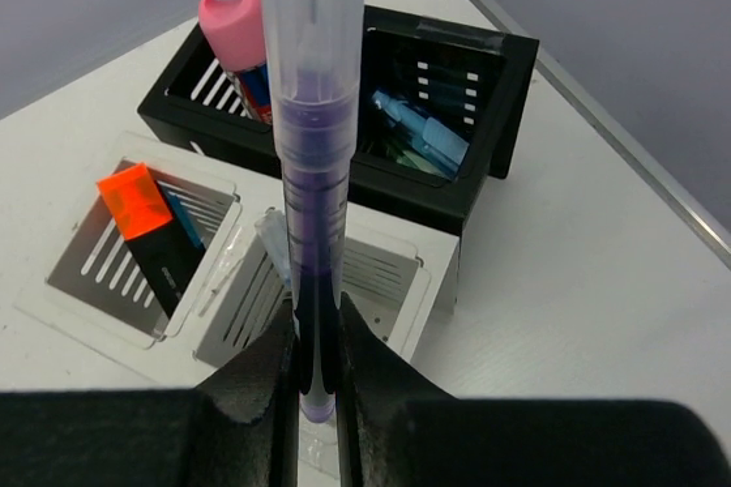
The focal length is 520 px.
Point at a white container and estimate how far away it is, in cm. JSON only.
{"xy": [381, 242], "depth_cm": 22.2}
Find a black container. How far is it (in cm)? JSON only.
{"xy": [465, 75], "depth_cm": 27.3}
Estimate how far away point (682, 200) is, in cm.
34.7
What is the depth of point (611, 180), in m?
0.350
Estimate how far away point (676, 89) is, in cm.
33.9
